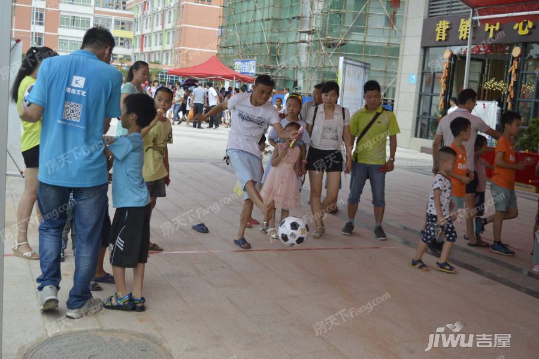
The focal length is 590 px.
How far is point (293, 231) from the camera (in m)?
5.375
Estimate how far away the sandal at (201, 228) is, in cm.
661.3
